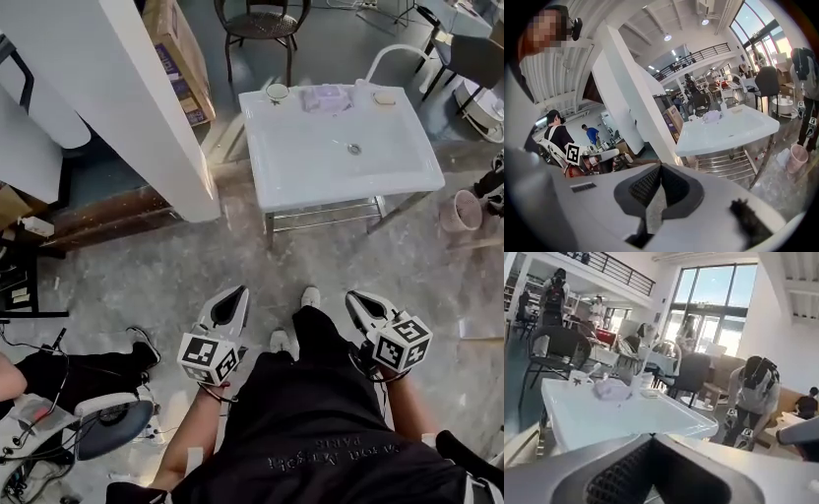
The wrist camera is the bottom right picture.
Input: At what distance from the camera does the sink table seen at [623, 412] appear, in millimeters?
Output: About 721 millimeters
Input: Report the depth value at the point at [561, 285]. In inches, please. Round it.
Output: About 87 inches
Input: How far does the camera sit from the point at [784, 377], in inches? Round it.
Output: About 166 inches
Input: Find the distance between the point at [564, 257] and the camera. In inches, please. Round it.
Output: About 176 inches
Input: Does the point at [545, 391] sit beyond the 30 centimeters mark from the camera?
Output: Yes
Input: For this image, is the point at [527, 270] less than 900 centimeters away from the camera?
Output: Yes
